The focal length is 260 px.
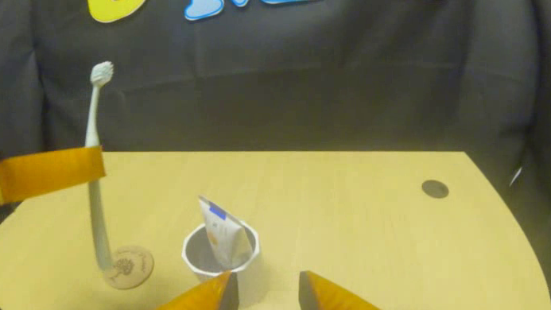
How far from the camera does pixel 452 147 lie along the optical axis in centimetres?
51.7

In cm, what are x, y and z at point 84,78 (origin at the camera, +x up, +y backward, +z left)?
(30.1, -64.6, 63.5)

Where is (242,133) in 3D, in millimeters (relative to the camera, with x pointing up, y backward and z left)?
(57, -609, 79)

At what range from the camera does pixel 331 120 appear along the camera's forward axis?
550 millimetres

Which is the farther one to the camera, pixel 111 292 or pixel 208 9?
pixel 208 9

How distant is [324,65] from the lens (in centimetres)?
49.4

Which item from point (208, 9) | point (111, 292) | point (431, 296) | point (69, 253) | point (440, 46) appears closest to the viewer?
point (431, 296)

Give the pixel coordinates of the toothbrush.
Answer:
(98,226)

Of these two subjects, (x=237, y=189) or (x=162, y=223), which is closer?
(x=162, y=223)

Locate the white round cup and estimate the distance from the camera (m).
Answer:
[223,261], 0.191 m

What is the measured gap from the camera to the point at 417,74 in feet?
1.508

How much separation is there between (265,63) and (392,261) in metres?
0.475

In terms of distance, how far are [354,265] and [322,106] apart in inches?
14.81

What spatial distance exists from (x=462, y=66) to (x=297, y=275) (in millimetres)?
561

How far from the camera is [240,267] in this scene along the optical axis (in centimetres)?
19.8

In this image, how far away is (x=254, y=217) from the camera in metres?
0.376

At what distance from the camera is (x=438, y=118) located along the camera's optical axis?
49.5cm

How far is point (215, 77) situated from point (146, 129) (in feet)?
0.917

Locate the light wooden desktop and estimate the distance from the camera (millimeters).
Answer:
(366, 229), 329 millimeters

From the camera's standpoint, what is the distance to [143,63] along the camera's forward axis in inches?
22.92
